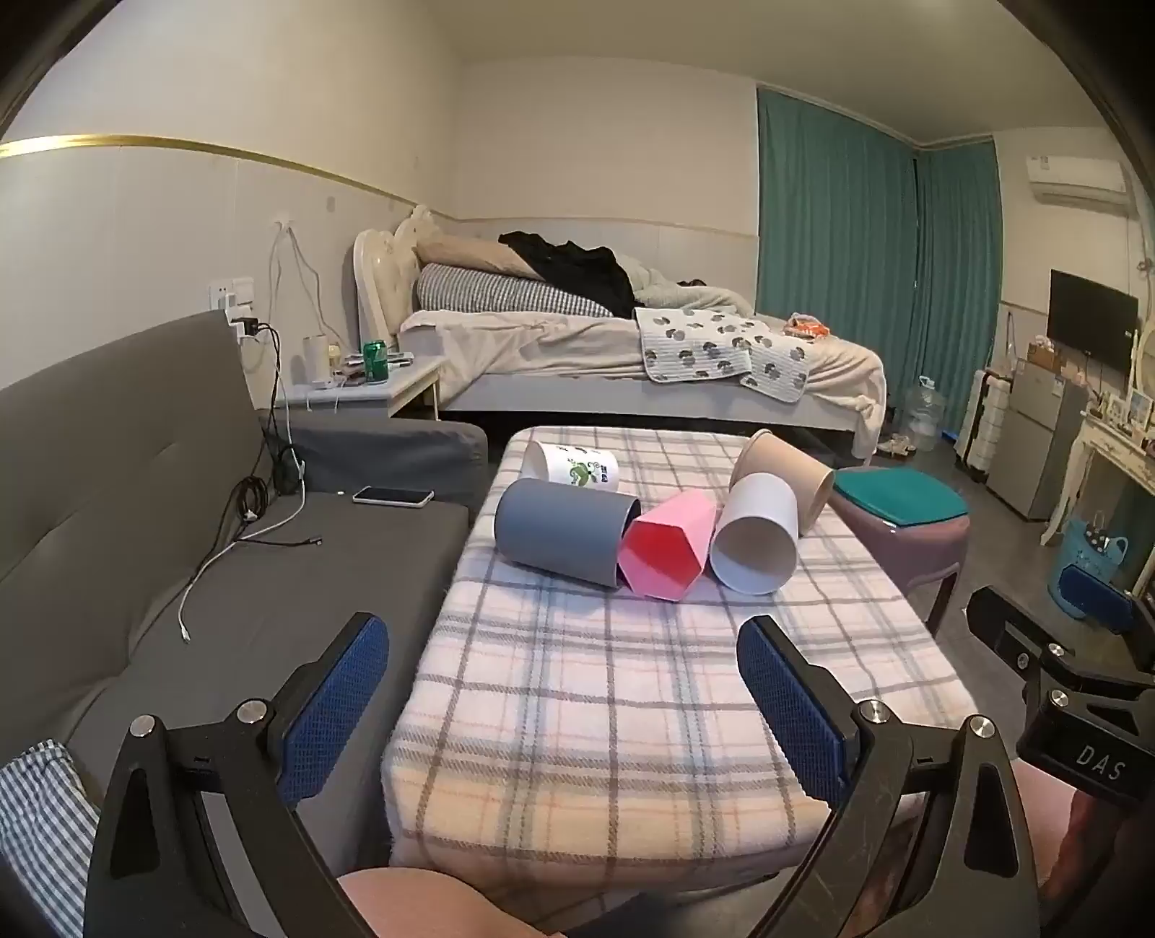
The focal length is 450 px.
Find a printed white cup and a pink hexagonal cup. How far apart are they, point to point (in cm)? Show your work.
Printed white cup: at (573, 469), depth: about 41.0 cm
Pink hexagonal cup: at (668, 550), depth: about 30.7 cm
Gap in the image plane: about 9.0 cm
Depth gap = 41.0 - 30.7 = 10.3 cm
Straight-line distance = sqrt(gap in the image plane^2 + depth gap^2) = sqrt(9.0^2 + 10.3^2) = 13.7 cm
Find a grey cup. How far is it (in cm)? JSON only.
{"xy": [564, 529], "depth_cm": 31.6}
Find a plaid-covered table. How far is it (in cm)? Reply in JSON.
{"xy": [613, 694], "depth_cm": 24.4}
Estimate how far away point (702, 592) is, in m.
0.330
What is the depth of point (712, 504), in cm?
35.9
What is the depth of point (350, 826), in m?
0.303
